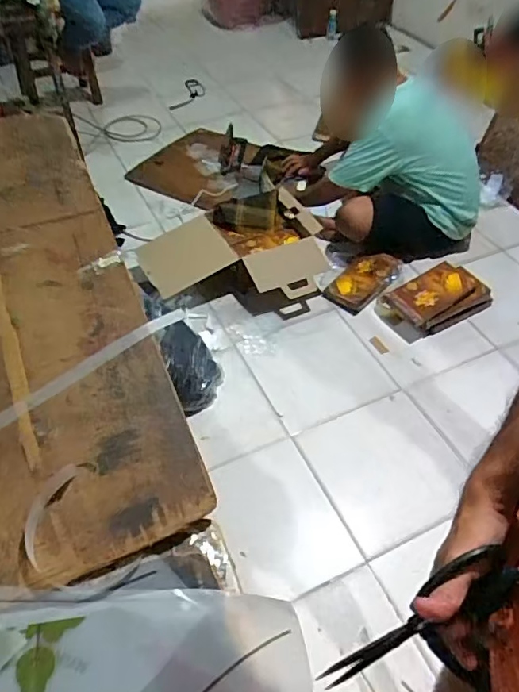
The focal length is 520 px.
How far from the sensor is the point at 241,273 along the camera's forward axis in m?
1.782

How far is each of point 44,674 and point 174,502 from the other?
194 millimetres

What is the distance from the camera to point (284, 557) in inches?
50.64

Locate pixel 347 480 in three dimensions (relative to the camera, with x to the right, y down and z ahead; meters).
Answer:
(0.245, 0.376, 1.450)

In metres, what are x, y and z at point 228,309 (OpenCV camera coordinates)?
(-0.113, -0.131, 1.874)

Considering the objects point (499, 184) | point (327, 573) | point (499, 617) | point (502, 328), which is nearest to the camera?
point (499, 617)

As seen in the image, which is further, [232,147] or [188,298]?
[232,147]

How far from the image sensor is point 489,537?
432 mm

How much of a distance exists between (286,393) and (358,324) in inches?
15.13

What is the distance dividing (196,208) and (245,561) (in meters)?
1.528

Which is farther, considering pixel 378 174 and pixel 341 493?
pixel 378 174

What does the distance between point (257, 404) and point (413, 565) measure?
618mm

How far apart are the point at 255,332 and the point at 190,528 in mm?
1253

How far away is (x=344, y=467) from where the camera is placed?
4.845 feet

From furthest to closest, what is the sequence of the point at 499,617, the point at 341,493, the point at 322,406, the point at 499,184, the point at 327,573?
the point at 499,184
the point at 322,406
the point at 341,493
the point at 327,573
the point at 499,617

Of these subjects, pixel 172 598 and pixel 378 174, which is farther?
pixel 378 174

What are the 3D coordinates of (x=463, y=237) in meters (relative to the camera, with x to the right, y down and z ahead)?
(0.811, -0.430, 2.058)

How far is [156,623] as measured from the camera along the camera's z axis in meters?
0.510

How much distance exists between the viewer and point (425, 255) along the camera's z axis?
207.1 centimetres

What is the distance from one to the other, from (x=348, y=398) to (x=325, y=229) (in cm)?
71.6

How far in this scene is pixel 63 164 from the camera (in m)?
0.851

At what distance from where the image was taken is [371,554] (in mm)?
1298

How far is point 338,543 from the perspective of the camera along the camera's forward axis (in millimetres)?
1318
